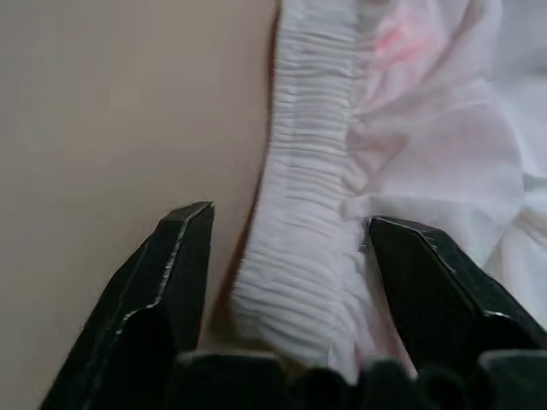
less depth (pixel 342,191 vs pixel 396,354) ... Pixel 396,354
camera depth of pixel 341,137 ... 0.107 metres
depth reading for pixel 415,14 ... 0.119 metres
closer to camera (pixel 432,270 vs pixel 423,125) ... Pixel 432,270
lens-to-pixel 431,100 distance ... 0.112 metres
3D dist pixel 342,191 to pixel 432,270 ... 0.041 metres
